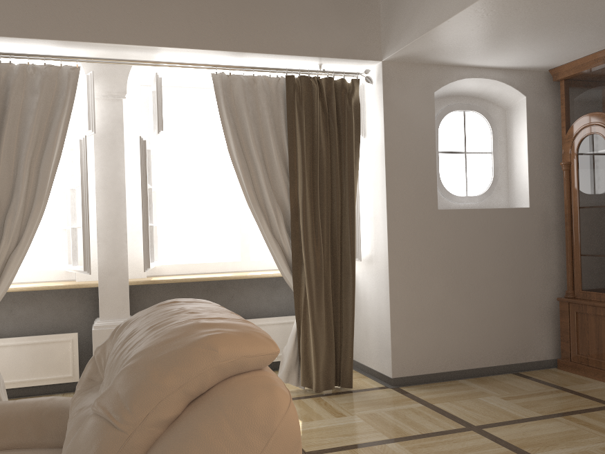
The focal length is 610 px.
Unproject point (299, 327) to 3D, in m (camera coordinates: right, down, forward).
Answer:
(-0.02, 0.70, 4.25)

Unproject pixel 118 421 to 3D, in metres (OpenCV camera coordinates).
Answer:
(-0.39, 0.41, 1.29)

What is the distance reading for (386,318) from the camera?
4375 millimetres

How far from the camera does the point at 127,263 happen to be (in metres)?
4.29

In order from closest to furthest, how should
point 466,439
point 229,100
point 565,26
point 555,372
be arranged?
point 466,439 < point 565,26 < point 229,100 < point 555,372

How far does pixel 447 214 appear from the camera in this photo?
176 inches

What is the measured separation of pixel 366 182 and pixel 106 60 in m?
2.01

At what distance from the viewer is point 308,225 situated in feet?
13.7

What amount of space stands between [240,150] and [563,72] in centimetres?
250

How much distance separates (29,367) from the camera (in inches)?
170

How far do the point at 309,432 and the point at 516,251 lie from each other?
88.9 inches

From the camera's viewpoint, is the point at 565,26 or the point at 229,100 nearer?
the point at 565,26

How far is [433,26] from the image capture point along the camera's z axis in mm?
3661

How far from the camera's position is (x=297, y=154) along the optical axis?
425 cm

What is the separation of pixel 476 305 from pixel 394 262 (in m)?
0.75

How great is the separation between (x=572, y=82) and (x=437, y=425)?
2.76 metres

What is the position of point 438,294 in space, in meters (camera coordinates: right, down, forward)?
(0.99, 0.49, 4.45)

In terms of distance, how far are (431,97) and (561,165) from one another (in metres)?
1.24

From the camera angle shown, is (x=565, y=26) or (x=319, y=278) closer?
(x=565, y=26)

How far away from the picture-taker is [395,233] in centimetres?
435

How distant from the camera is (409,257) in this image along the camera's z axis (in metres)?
4.38

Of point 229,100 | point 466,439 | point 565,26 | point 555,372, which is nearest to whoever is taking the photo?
point 466,439

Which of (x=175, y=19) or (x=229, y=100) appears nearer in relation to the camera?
(x=175, y=19)
